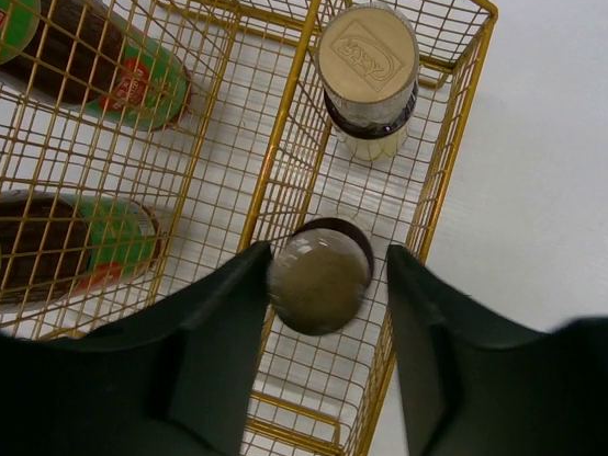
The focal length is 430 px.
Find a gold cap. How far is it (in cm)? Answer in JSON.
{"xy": [367, 48], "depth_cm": 12.1}
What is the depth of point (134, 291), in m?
0.303
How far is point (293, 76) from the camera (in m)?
0.162
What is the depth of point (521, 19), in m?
0.307
